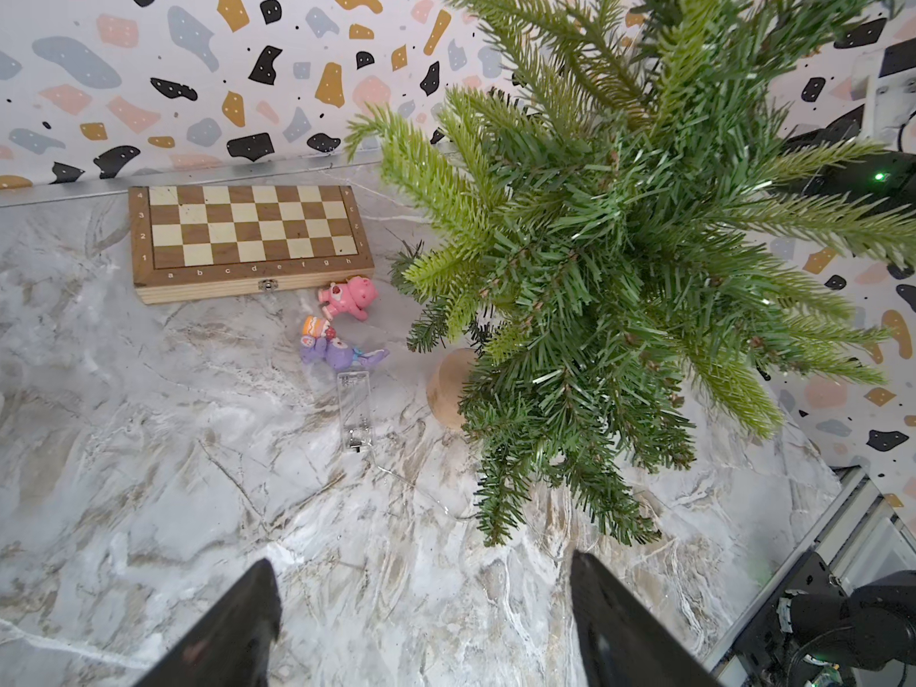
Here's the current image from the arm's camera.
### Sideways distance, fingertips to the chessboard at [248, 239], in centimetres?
Something like 19.6 cm left.

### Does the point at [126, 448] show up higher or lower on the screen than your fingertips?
In the image, the point at [126, 448] appears higher than the fingertips.

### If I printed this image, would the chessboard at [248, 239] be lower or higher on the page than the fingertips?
In the image, the chessboard at [248, 239] appears higher than the fingertips.

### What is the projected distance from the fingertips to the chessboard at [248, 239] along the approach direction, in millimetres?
Close to 367 mm.

